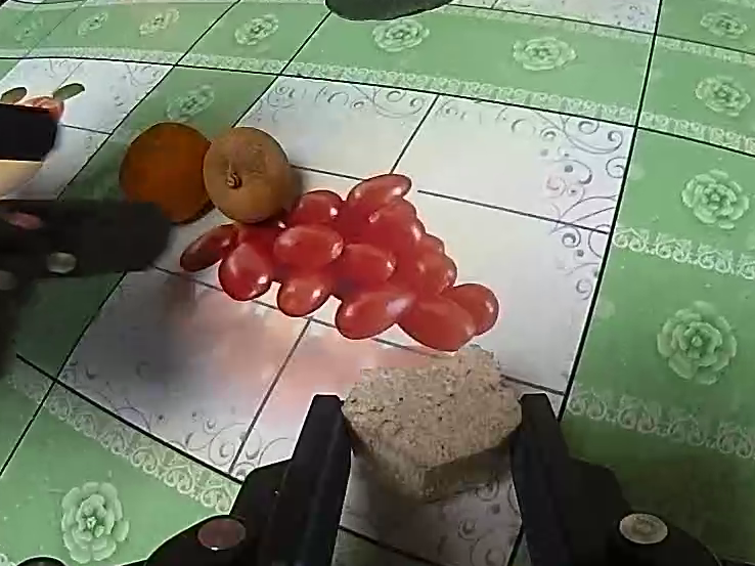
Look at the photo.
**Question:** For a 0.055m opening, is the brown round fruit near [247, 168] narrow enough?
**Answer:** yes

